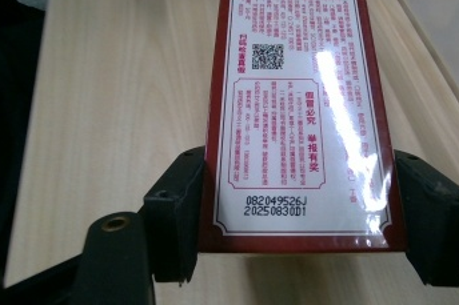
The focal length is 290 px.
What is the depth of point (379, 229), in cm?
7.3
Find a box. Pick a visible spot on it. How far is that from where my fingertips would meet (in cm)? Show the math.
Where the fingertips would meet: at (290, 167), depth ≈ 11.2 cm
Box: at (302, 195), depth ≈ 7.5 cm
Ahead = object depth - fingertip depth = 7.5 - 11.2 = -3.7 cm
Right of the fingertips ≈ 0.0 cm
Down from the fingertips ≈ 0.4 cm
Distance = √(ahead² + right² + down²) = √((-3.7)² + 0.0² + 0.4²) = 3.7 cm
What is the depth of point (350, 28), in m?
0.093
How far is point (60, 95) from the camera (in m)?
0.164
